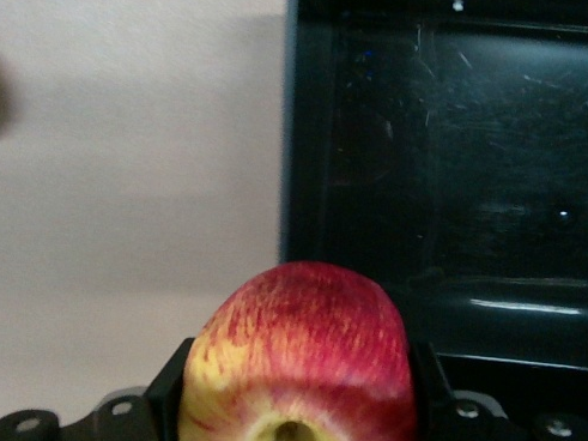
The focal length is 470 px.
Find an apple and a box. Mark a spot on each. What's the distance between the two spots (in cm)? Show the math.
Apple: pixel (297, 392), depth ≈ 11.1 cm
Box: pixel (502, 137), depth ≈ 27.5 cm
Offset across the image ≈ 13.6 cm
Depth offset = 27.5 − 11.1 = 16.4 cm
Straight-line distance = √(offset across the image² + depth offset²) = √(13.6² + 16.4²) = 21.3 cm
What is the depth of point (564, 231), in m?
0.29
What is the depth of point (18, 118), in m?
0.30
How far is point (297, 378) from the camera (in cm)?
11.2
